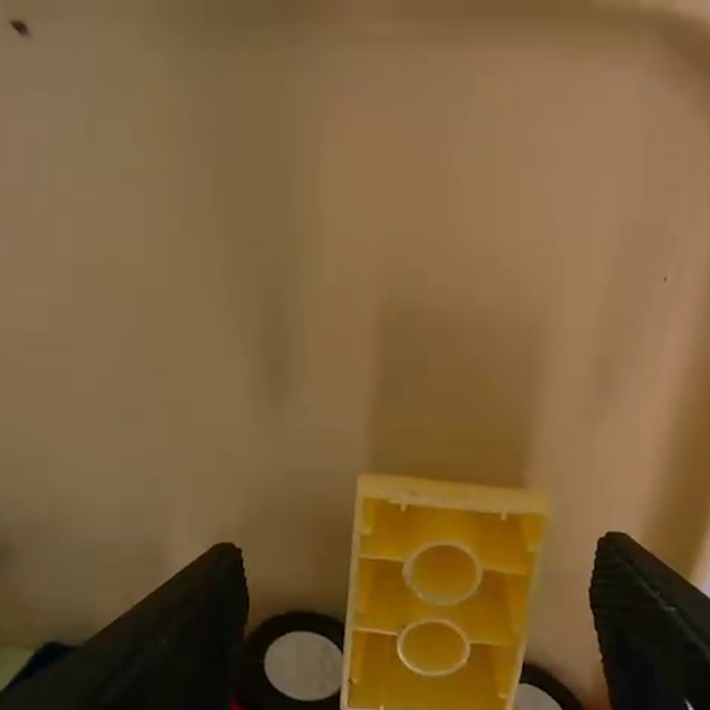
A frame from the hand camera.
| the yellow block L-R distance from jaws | Right 0.3 cm. |
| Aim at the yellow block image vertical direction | Down. |
